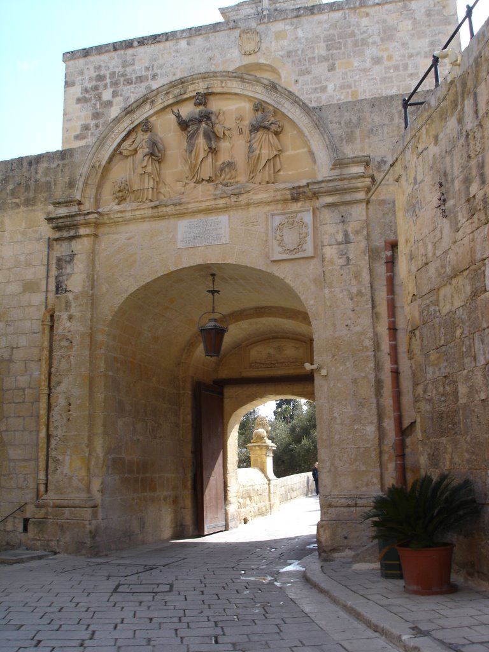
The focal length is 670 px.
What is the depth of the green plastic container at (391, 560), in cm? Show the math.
Opposite edges: (385, 542), (388, 579)
Actual size ~ 31.8 cm
Size in the image = sqrt((388 - 385)**2 + (579 - 542)**2) = 37 px
Depth = focal length * actual size / size in the image = 670 * 31.8 / 37 = 575.8 cm
